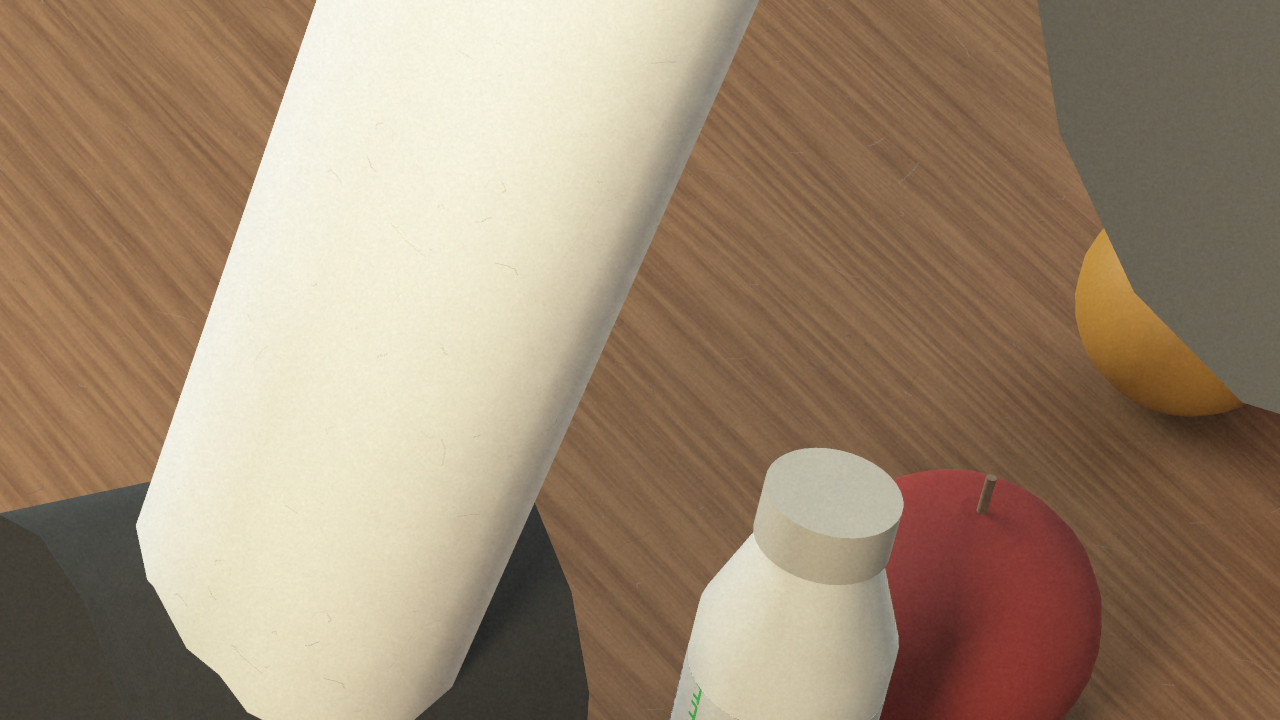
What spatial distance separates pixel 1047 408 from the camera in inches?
47.59

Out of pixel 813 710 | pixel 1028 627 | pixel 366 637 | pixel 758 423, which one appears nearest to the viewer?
pixel 366 637

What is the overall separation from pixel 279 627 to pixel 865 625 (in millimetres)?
159

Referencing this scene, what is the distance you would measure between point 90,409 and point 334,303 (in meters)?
0.350

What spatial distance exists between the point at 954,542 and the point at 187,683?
0.241 metres

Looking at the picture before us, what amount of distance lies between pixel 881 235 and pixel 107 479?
0.833 feet

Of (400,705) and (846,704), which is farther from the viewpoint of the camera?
(846,704)

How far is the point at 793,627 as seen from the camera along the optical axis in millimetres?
960

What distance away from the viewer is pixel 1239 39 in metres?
0.478

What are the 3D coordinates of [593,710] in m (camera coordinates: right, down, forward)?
(-0.011, 0.084, 1.079)

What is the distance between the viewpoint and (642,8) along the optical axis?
732 millimetres

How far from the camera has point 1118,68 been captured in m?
0.497

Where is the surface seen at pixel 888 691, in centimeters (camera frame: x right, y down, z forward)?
(5.8, 7.7, 105.1)

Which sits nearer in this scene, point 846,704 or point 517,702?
point 517,702

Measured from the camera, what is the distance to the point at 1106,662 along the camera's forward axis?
44.42 inches

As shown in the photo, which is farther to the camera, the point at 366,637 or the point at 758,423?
the point at 758,423

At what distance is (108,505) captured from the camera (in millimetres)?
902

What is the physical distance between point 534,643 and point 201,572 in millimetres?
80

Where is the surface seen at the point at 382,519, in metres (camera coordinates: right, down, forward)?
(-0.047, 0.029, 0.831)

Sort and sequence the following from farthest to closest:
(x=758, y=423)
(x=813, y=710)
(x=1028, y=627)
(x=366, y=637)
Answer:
1. (x=758, y=423)
2. (x=1028, y=627)
3. (x=813, y=710)
4. (x=366, y=637)

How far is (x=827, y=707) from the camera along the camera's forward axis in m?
0.968

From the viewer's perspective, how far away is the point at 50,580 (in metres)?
0.883

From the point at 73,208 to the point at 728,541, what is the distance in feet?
0.664
